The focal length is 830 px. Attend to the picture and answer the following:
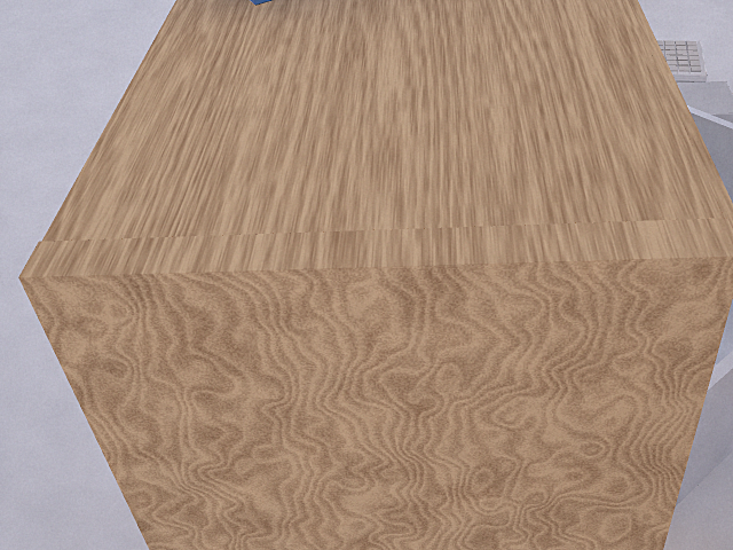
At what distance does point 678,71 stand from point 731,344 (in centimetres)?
63.6

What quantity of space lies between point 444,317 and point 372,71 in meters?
0.121

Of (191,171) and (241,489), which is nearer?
(191,171)

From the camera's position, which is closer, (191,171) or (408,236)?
(408,236)

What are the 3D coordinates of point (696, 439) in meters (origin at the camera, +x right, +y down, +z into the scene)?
(0.296, 0.147, 0.740)

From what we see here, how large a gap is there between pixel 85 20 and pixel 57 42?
113 millimetres

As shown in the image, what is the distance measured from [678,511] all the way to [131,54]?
1.357 meters

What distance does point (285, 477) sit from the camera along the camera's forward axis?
299 millimetres

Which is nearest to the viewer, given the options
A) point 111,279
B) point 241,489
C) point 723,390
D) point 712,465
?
point 111,279

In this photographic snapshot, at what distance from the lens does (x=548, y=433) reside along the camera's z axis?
10.81 inches

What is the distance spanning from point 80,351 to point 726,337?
0.863 metres

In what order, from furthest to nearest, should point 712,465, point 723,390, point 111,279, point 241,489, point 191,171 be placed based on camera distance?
point 712,465
point 723,390
point 241,489
point 191,171
point 111,279

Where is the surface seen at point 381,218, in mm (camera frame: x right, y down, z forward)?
(5, -17, 248)

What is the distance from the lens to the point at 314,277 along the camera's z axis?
235 millimetres

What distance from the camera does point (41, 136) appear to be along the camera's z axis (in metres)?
1.456

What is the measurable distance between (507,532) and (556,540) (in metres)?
0.019

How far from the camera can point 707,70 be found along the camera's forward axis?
1430mm

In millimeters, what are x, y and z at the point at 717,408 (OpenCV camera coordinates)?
(312, 119, 736)

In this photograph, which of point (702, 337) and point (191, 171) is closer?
point (702, 337)

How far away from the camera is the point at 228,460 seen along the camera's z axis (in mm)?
294

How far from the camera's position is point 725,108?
47.31 inches

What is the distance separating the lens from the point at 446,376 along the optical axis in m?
0.259

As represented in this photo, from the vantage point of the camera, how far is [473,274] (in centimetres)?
23.0
